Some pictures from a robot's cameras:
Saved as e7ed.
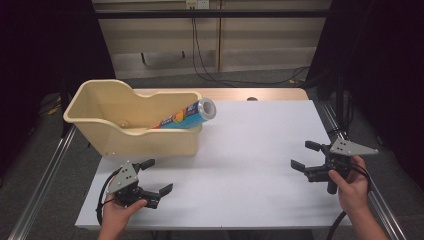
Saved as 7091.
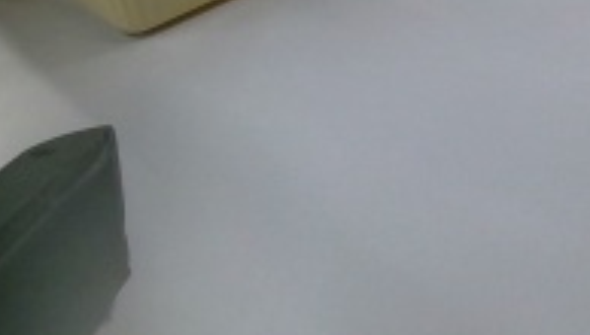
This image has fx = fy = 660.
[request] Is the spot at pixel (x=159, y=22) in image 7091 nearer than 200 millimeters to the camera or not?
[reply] no
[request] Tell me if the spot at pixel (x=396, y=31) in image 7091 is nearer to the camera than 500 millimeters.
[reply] yes
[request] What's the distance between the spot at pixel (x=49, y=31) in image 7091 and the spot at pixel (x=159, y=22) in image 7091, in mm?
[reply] 73 millimeters
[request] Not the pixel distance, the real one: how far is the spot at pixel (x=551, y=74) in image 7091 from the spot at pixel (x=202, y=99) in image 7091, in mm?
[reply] 177 millimeters
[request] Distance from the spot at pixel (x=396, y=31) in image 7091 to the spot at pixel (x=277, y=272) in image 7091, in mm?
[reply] 175 millimeters
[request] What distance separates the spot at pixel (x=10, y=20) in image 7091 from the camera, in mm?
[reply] 430 millimeters
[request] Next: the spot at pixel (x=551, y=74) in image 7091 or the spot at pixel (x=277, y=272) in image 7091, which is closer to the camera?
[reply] the spot at pixel (x=277, y=272) in image 7091
